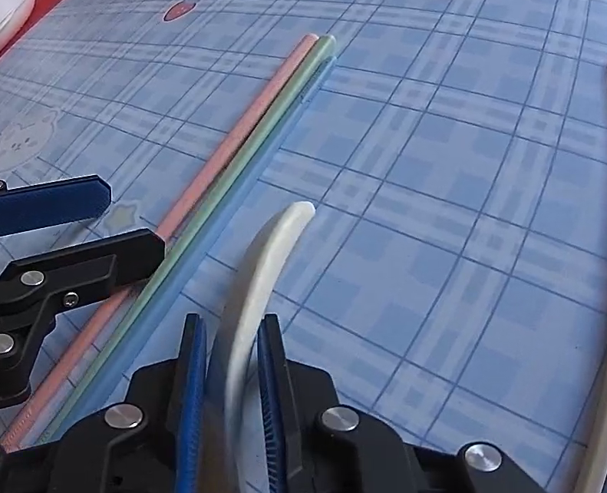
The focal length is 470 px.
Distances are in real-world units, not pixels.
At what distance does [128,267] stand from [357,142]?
0.09 metres

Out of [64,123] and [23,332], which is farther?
[64,123]

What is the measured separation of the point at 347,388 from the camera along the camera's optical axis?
12.3cm

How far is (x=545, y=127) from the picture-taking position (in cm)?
14.6

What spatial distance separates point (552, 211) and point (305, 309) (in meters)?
0.08

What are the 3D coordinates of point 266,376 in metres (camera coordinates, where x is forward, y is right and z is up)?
(0.095, -0.007, -0.027)

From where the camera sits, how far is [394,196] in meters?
0.15

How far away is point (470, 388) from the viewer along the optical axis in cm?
11.3

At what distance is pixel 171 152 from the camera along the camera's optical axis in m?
0.20

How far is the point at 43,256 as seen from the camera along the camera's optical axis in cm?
12.9

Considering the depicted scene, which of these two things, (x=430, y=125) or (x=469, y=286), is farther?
(x=430, y=125)

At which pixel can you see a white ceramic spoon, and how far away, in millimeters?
(259,287), 130 millimeters

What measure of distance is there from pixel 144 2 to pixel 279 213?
0.876 ft

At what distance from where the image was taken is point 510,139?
14.9 centimetres

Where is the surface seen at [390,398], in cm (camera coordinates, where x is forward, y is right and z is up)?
(11.8, 2.3, -4.0)

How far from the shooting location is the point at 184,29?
10.39 inches

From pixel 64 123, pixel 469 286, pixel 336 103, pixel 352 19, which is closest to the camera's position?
pixel 469 286

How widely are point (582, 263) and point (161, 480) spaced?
0.12 m
